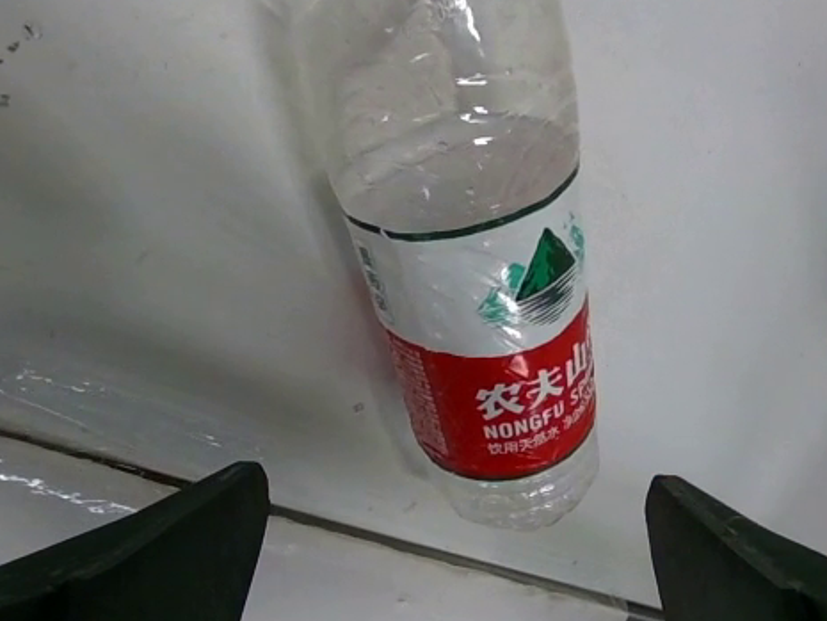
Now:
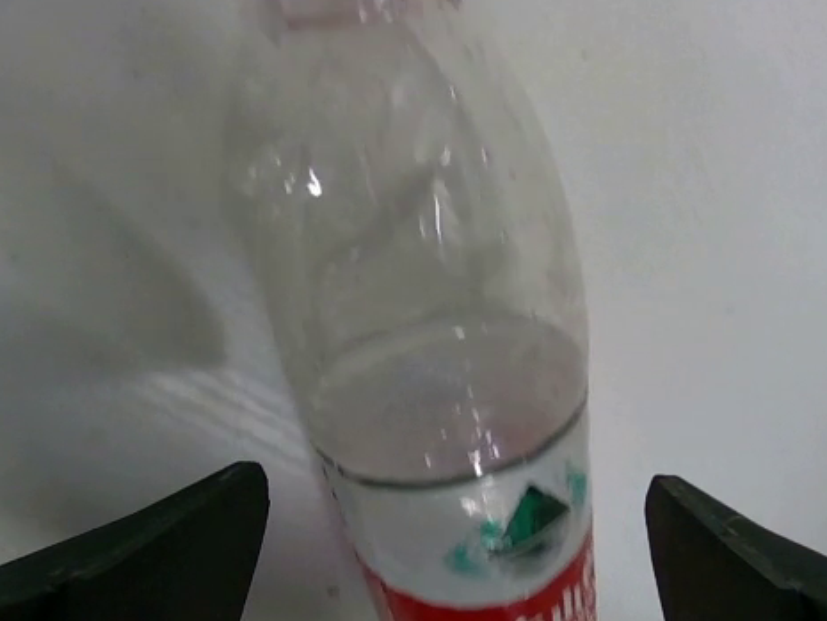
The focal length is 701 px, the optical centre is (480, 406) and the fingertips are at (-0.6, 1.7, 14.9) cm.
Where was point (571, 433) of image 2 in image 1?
[573, 188]
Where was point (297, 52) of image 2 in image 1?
out of view
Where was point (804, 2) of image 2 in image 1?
out of view
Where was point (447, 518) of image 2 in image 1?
[478, 267]
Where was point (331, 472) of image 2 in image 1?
[373, 241]
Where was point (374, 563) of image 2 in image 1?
[413, 329]
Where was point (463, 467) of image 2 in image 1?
[488, 217]
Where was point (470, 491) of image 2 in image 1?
[497, 238]
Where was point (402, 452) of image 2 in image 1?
[435, 209]
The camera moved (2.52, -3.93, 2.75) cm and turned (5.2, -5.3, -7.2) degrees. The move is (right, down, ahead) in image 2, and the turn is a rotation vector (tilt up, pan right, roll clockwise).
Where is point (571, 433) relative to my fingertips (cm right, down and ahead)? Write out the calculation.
Match in image 1: (573, 188)
Lens distortion: small
With the camera's turn undone = (573, 188) rotated by (-5.2, 5.3, 7.2) degrees = (660, 270)
Shift in y = 270 − 433 = -163 px
Pixels from centre = 270 − 406 = -136 px
Depth = (focal length × move down − pixels from centre × move ahead) / shift = (701 × (-3.93) − (-136) × 2.75) / (-163) = (-2754.93 − (-374)) / (-163) = -2380.93 / (-163) = 14.6 cm
Right of the camera = (x − centre x) × depth / focal length = (571 − 480) × 14.6 / 701 = 1.9 cm
Down from the camera = (y − centre y) × depth / focal length = (433 − 406) × 14.6 / 701 = 0.6 cm
Offset = (right, down, depth) − fingertips = (1.9, 0.6, 14.6) − (-0.6, 1.7, 14.9) = (2.5, -1.1, -0.3) cm
If I closed now, would that point be between the fingertips? maybe
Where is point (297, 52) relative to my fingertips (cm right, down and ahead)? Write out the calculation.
Match in image 1: out of view, so can't triangulate
Depth ≈ 13.6 cm
Right of the camera = (x − centre x) × depth / focal length = (297 − 480) × 13.6 / 701 = -3.6 cm
Down from the camera = (y − centre y) × depth / focal length = (52 − 406) × 13.6 / 701 = -6.9 cm
Offset = (right, down, depth) − fingertips = (-3.6, -6.9, 13.6) − (-0.6, 1.7, 14.9) = (-3.0, -8.6, -1.3) cm
If I closed now, would that point be between the fingertips? no
